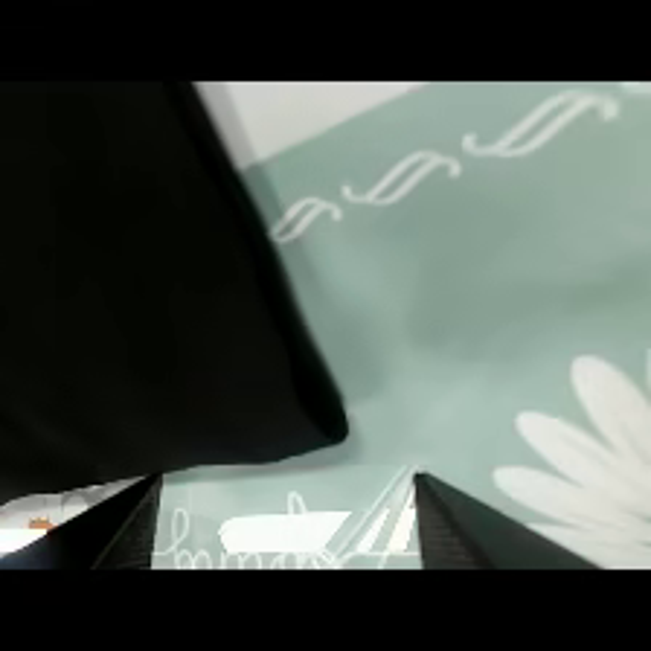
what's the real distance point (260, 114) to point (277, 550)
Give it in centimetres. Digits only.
17.2
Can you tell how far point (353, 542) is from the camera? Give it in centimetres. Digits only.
25.1
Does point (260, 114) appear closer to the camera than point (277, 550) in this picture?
Yes
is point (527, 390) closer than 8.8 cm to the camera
No
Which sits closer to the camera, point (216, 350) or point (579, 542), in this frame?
point (579, 542)
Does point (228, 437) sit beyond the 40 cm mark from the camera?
No
